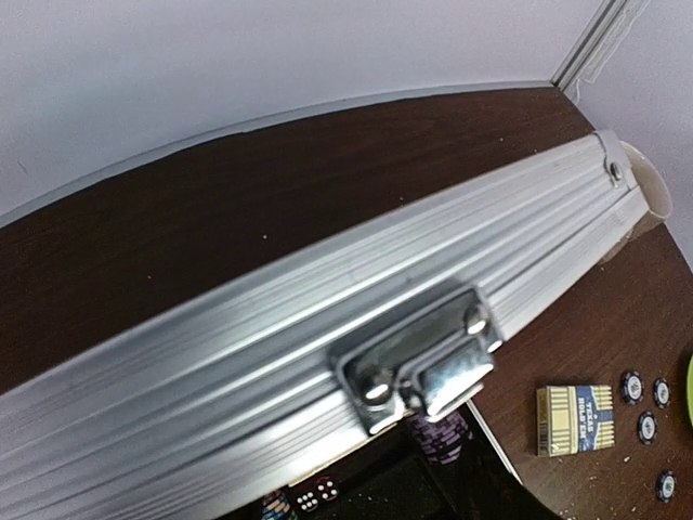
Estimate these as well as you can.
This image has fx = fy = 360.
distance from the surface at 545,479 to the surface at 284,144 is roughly 42.8 cm
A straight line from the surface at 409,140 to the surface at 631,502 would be 49.8 cm long.
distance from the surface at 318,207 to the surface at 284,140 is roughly 9.6 cm
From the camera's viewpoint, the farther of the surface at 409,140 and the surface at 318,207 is the surface at 409,140.
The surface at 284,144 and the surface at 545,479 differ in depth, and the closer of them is the surface at 545,479.
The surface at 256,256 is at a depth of 31.2 cm.
